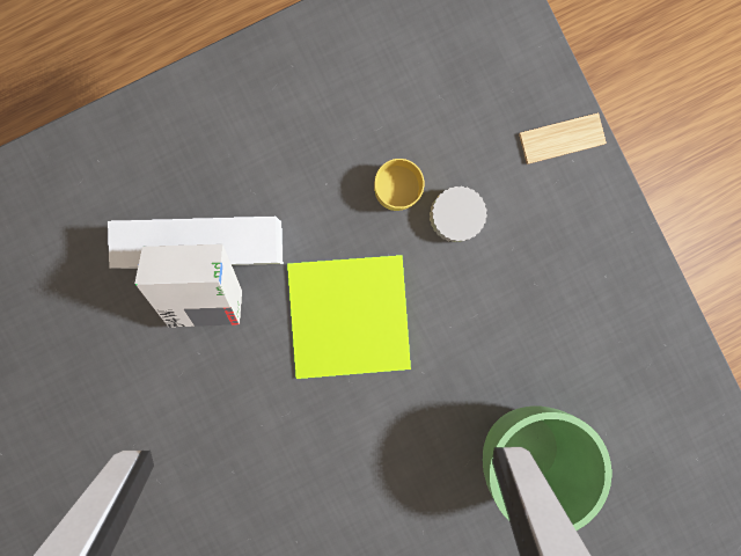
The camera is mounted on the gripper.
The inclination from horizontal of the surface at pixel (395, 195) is 0 degrees.
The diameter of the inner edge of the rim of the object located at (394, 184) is 38 mm.
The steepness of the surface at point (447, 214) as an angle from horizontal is 0 degrees.
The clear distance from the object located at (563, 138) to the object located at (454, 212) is 53 mm.
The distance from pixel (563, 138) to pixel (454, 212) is 117 mm.
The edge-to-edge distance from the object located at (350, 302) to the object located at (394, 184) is 37 mm.
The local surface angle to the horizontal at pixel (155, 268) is 30 degrees.
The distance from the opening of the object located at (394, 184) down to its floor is 19 mm.
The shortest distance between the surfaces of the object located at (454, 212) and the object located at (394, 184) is 13 mm.
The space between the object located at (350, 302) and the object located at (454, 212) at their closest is 34 mm.
